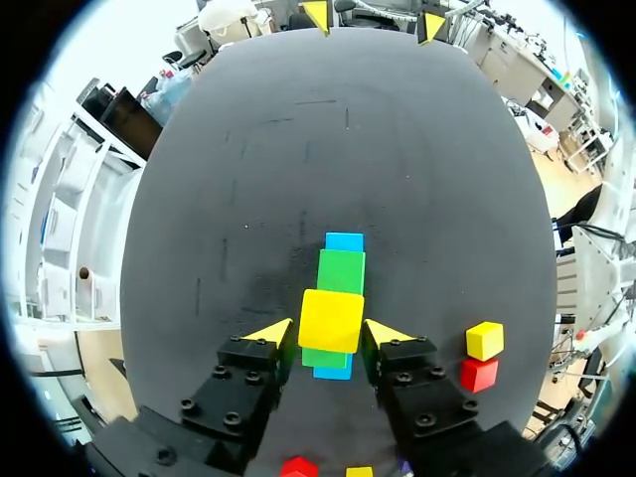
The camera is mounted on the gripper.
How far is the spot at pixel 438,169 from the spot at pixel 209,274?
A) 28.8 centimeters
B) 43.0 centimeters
A)
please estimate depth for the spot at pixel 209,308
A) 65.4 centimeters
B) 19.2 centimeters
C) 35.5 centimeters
B)
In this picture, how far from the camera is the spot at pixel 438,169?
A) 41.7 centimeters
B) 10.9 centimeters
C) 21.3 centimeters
C)
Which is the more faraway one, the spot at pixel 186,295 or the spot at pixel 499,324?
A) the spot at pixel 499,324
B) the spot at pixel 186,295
B)
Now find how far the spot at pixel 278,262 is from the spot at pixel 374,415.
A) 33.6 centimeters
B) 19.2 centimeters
B)
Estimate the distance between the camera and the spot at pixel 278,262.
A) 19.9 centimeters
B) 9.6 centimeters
A)
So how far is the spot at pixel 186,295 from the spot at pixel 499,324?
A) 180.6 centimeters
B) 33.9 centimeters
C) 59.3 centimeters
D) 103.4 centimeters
B)
